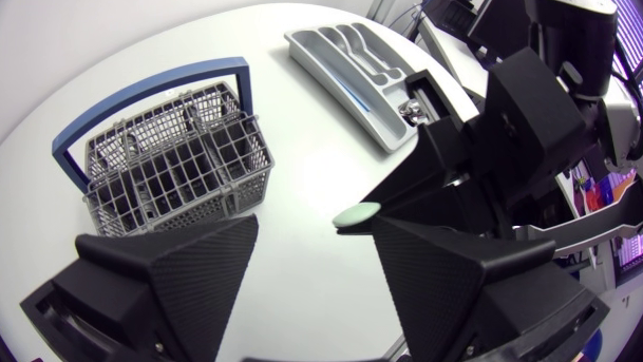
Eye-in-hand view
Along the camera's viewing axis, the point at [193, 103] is 25.6 cm out.
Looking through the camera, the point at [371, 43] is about 61.0 cm away.
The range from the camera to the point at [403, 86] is 55.3 cm.
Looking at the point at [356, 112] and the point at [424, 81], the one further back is the point at [356, 112].
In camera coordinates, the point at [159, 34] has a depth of 44.5 cm.
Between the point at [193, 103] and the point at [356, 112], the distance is 29.6 cm.
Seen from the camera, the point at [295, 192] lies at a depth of 37.9 cm.
